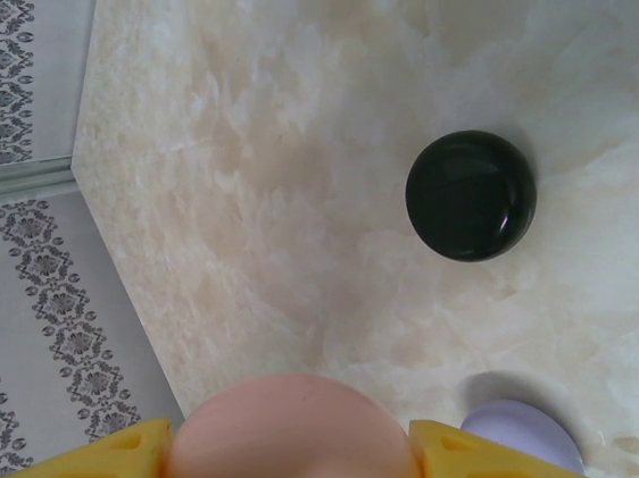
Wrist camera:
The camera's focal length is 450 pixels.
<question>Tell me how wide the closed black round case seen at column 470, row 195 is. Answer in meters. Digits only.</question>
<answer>0.047</answer>
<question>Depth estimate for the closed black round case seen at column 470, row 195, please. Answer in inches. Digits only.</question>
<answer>6.3</answer>
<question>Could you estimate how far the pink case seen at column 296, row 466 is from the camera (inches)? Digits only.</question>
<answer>2.9</answer>
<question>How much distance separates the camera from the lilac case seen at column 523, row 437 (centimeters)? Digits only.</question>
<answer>17.4</answer>
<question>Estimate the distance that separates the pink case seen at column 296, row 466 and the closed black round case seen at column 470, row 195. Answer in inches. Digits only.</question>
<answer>4.8</answer>
